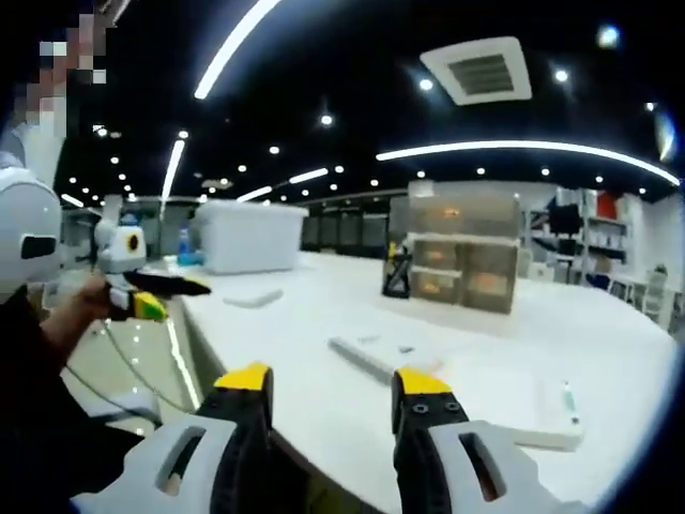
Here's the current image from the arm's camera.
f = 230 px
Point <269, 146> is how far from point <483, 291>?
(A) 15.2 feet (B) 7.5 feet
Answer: A
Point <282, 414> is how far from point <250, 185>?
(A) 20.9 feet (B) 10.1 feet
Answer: A
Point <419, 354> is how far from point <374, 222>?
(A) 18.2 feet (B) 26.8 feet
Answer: A
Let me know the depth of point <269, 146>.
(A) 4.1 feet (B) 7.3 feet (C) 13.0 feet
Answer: C
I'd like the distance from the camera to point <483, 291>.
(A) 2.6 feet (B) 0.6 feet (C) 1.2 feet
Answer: C
